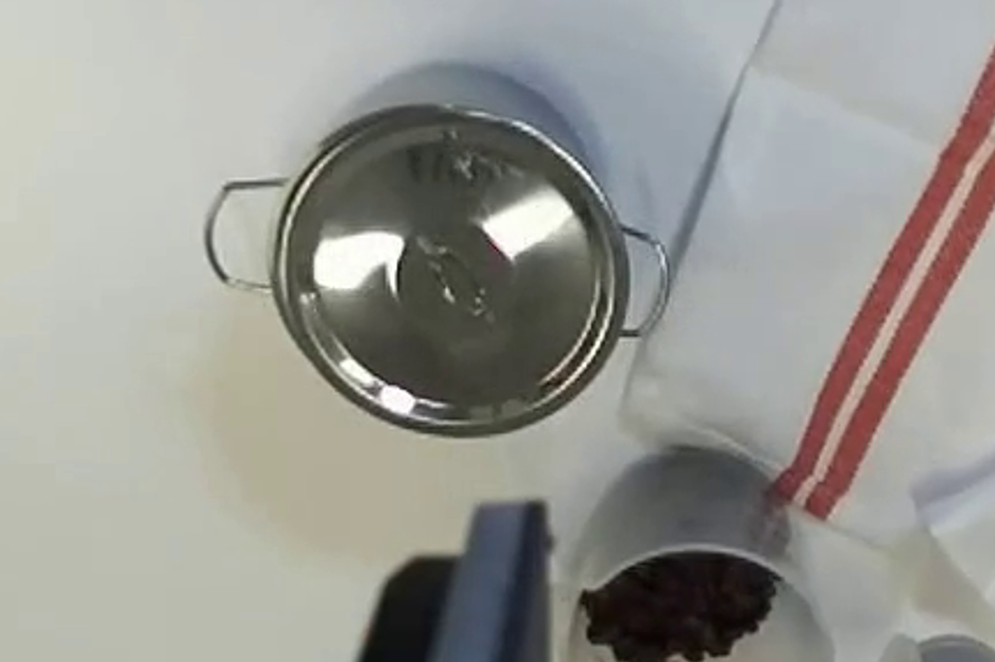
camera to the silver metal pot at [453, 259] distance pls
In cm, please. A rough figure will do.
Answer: 48 cm from the camera.
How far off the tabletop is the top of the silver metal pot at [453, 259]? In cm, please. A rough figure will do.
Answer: Its top is 7 cm up.
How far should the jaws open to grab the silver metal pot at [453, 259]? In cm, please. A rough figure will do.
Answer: Something like 10 cm.
